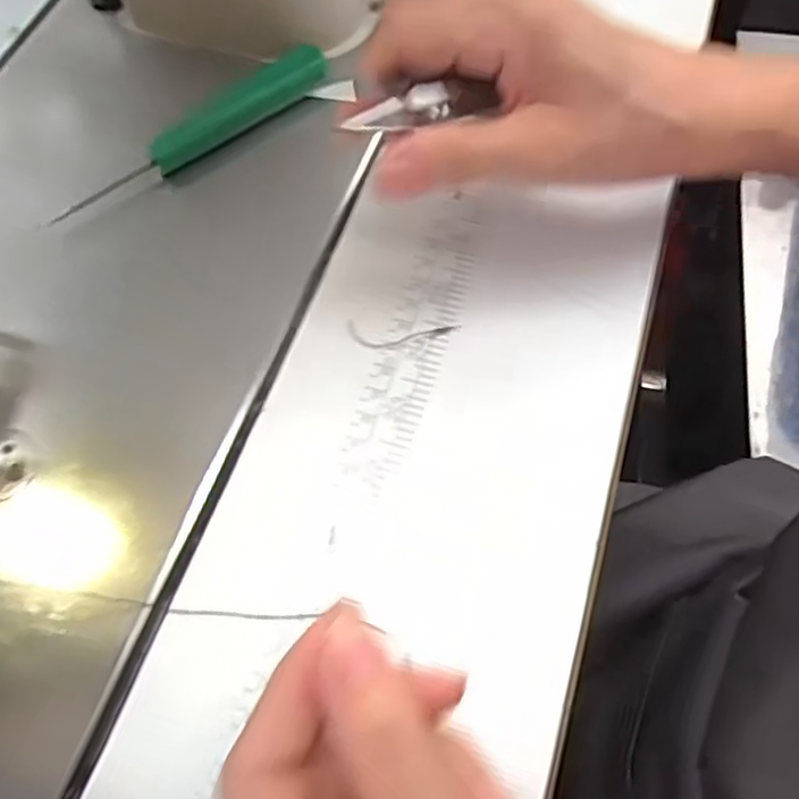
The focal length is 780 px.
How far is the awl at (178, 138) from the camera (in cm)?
31.7
